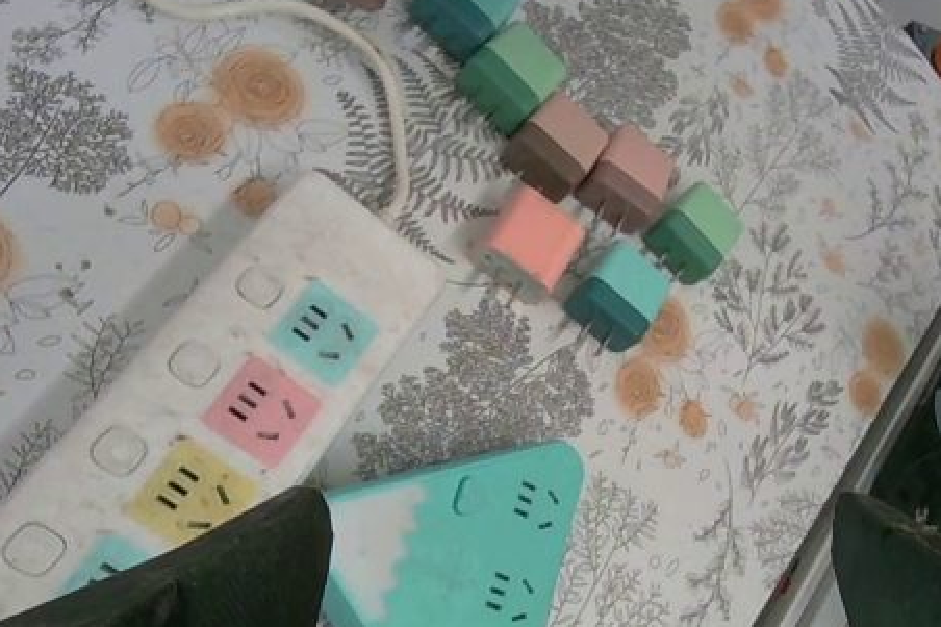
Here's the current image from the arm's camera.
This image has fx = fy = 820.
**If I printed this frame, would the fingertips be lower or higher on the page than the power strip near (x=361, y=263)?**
lower

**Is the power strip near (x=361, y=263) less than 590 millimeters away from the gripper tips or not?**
yes

